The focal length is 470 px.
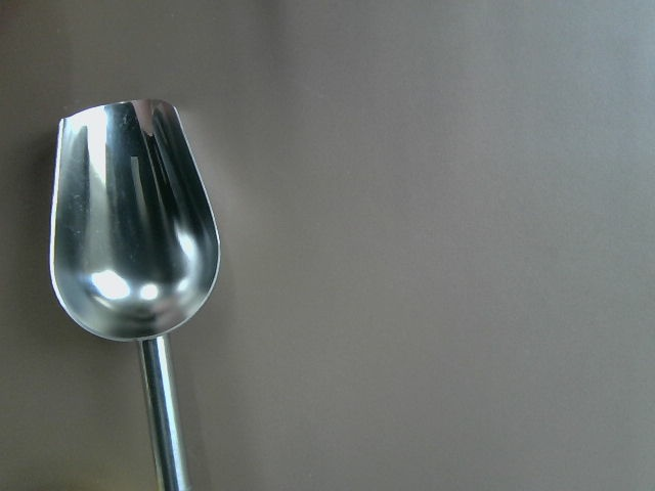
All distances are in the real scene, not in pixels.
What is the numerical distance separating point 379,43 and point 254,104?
8.9 centimetres

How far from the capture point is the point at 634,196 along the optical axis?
32.3cm

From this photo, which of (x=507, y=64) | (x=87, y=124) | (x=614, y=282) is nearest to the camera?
(x=87, y=124)

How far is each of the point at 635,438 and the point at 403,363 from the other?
183 millimetres

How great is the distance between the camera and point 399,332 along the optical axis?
324mm

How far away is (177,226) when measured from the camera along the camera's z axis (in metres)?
0.285

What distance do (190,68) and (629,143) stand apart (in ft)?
0.966

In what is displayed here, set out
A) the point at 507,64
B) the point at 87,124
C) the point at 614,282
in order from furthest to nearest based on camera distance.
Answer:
the point at 614,282, the point at 507,64, the point at 87,124

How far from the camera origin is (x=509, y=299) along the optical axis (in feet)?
1.069

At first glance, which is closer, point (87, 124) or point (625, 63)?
point (87, 124)

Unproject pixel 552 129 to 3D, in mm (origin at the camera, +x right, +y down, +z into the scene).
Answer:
(149, -76, 315)

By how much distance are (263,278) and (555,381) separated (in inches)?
8.56

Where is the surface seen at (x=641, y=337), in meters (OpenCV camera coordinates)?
(0.222, 0.066, 0.335)

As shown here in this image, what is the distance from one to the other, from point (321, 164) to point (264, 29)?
9.1 centimetres

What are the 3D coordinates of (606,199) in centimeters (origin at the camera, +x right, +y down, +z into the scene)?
(18.9, -3.0, 32.2)

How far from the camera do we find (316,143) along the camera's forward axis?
0.307m

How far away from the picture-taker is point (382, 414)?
0.330 m

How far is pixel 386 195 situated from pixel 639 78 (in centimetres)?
18.7

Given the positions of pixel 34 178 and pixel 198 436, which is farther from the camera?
pixel 198 436

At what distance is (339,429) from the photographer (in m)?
0.329

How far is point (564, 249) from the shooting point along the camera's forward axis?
324 millimetres

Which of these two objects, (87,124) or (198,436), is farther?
(198,436)

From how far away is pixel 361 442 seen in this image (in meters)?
0.331
